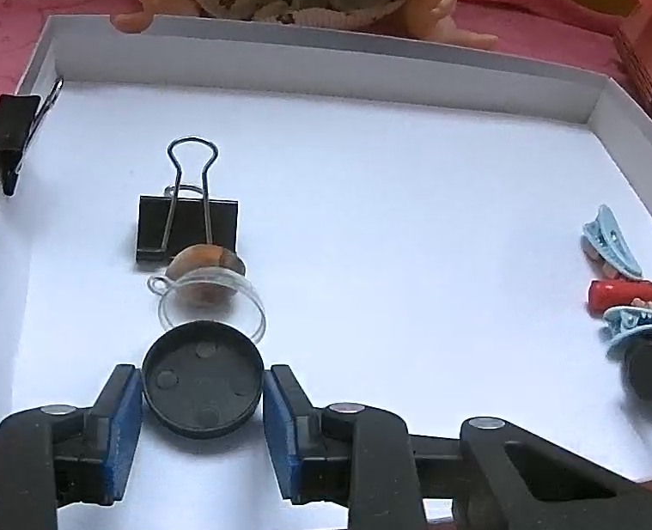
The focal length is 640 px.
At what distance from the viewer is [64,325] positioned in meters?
0.179

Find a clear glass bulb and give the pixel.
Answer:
(210, 300)

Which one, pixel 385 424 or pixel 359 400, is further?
pixel 359 400

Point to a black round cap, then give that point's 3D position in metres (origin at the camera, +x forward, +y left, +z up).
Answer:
[204,394], at (0.168, 0.032, -0.035)

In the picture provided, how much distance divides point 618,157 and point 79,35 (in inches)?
11.24

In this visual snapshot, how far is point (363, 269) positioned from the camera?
230 millimetres

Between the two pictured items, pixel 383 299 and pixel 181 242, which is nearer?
pixel 181 242

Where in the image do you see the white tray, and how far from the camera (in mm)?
(382, 89), 310 mm

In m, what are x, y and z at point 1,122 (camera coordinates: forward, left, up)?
(0.190, 0.107, 0.048)

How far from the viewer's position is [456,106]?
1.064 ft

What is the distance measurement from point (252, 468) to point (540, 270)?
14.7 centimetres

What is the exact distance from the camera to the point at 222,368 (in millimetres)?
172

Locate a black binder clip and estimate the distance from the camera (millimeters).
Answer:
[186, 227], 202 millimeters

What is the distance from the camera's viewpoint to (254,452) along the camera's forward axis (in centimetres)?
16.9

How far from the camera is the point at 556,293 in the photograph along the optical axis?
245 mm

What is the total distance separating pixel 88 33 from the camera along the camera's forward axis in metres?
0.262

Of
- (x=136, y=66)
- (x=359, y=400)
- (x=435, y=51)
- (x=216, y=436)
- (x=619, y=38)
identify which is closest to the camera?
(x=216, y=436)

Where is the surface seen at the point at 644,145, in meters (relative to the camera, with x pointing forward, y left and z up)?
(0.308, -0.172, 0.059)

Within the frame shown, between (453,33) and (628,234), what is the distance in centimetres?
15.8

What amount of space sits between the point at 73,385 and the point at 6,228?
6.1 cm

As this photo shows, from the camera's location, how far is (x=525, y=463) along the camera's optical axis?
95 mm
